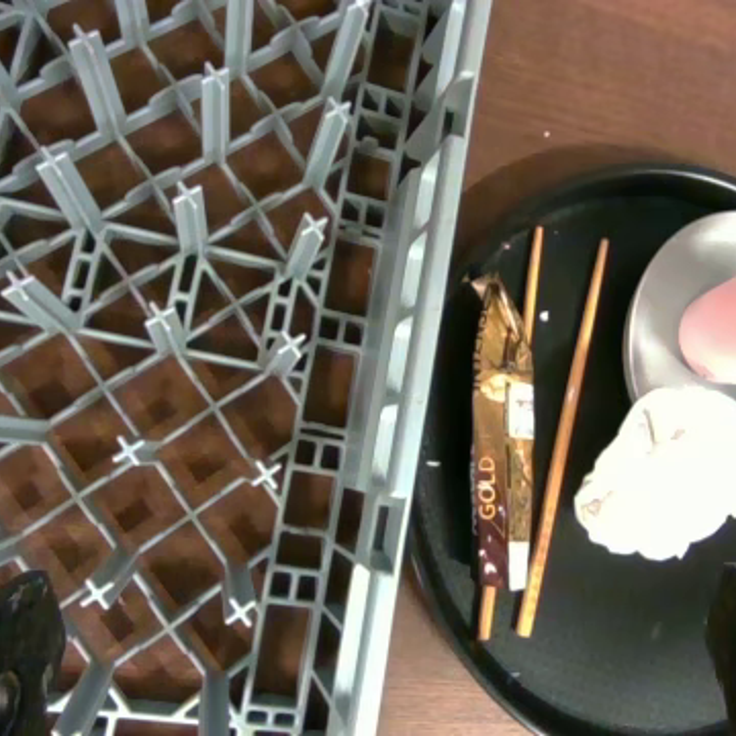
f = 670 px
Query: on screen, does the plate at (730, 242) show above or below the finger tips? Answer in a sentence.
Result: The plate at (730, 242) appears above the finger tips in the image.
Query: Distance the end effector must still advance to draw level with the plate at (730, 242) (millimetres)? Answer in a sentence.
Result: Depth-wise, along the approach, the plate at (730, 242) lies in front of the fingers by 342 mm.
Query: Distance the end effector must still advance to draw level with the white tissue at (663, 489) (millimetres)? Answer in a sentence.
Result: Depth-wise, along the approach, the white tissue at (663, 489) lies in front of the fingers by 217 mm.
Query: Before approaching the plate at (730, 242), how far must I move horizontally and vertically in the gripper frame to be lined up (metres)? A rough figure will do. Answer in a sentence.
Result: Aligning the claw with the plate at (730, 242) in the tool frame takes 0.22 m to the right and 0.04 m down.
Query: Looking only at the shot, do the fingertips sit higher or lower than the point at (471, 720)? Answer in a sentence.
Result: In the shot, the fingertips appear higher than the point at (471, 720).
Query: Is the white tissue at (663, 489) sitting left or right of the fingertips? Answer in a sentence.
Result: From the hand's current position, the white tissue at (663, 489) is to the right.
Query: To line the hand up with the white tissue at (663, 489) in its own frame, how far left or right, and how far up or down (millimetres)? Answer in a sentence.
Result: The sideways and vertical offset from the gripper's axis to the white tissue at (663, 489) is 145 mm to the right and 140 mm down.
